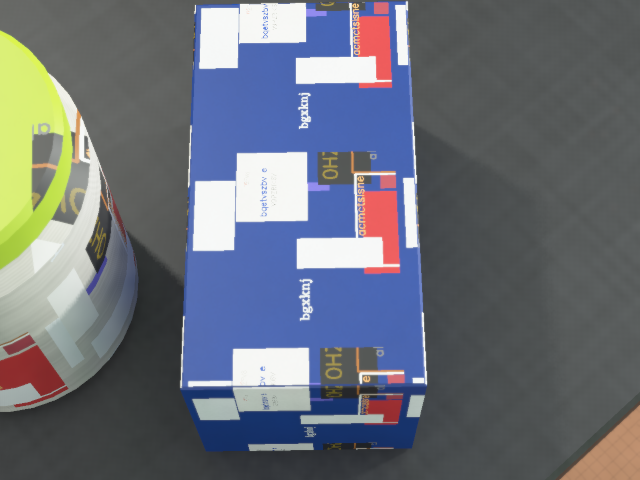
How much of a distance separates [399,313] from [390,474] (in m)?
0.08

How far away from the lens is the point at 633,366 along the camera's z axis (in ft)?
1.30

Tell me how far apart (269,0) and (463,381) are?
6.68 inches

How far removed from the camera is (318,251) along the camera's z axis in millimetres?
337

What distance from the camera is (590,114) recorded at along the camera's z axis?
436 mm

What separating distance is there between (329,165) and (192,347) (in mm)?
69

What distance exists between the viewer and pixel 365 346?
325 millimetres

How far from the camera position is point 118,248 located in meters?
0.37

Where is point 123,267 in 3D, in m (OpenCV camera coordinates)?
(-0.063, 0.009, 0.376)

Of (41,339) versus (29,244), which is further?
(41,339)

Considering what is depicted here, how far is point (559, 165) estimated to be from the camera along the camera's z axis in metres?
0.43

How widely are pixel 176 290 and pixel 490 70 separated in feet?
0.48

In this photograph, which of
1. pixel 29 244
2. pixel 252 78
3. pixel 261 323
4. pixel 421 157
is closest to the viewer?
pixel 29 244

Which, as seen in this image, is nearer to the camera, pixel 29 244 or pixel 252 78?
pixel 29 244

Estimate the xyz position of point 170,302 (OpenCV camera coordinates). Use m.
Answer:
(-0.052, 0.022, 0.407)

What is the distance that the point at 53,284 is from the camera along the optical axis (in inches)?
12.77

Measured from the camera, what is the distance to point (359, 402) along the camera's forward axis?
0.34m

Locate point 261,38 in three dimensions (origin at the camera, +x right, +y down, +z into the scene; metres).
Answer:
(-0.018, -0.063, 0.367)

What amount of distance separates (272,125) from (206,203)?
3.2 cm

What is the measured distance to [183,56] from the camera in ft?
1.47

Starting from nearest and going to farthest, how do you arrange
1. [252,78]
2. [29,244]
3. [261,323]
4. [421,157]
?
[29,244] → [261,323] → [252,78] → [421,157]

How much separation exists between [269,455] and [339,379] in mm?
75
